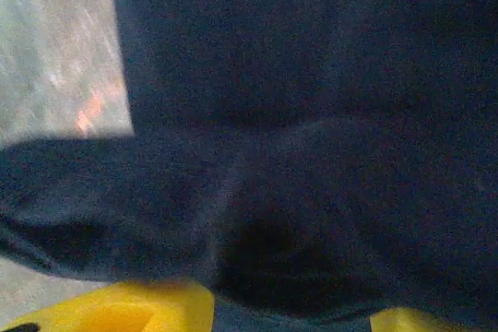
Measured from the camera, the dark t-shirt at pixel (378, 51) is 0.104 metres away.
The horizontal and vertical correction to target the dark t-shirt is 0.021 metres right and 0.041 metres up.
